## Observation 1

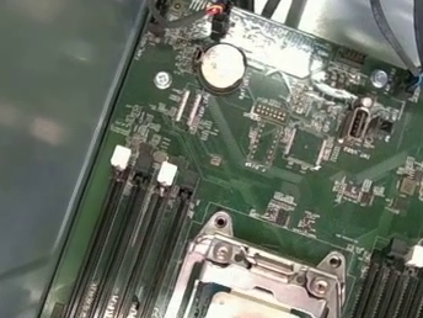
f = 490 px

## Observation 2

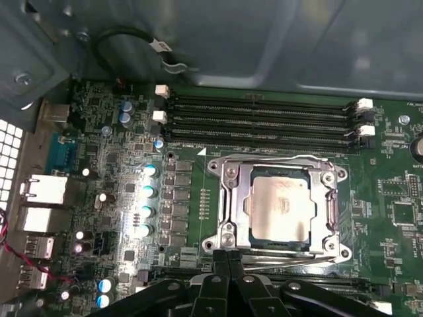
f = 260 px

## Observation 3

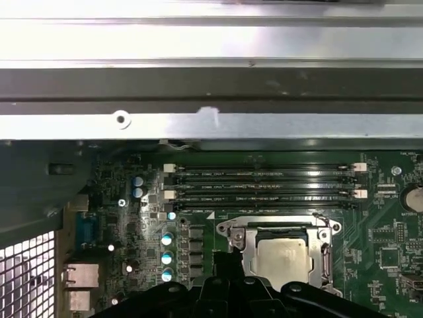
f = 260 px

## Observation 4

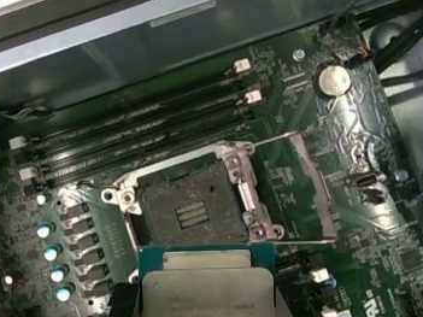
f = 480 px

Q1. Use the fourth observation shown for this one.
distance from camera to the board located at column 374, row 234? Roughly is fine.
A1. 31 centimeters

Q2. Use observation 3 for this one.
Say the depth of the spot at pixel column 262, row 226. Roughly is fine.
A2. 21 centimeters

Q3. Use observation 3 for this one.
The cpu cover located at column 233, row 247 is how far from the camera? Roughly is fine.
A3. 21 centimeters

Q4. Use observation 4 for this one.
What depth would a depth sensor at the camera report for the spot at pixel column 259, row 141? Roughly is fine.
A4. 31 centimeters

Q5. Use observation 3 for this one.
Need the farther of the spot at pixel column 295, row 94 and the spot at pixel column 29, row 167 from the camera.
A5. The spot at pixel column 29, row 167

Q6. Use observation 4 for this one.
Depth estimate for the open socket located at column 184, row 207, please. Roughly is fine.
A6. 30 centimeters

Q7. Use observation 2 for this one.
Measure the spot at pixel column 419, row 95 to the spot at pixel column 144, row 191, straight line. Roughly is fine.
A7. 22 centimeters

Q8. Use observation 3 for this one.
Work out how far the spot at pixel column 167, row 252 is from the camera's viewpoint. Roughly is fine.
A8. 21 centimeters

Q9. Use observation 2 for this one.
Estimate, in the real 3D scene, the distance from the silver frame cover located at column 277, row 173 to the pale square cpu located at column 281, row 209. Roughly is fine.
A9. 3 centimeters

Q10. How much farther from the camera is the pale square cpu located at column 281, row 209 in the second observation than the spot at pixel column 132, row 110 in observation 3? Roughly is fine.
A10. 11 centimeters

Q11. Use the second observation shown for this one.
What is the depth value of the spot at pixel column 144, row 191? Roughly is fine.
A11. 18 centimeters

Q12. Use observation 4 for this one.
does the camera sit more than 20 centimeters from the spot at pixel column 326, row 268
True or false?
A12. True

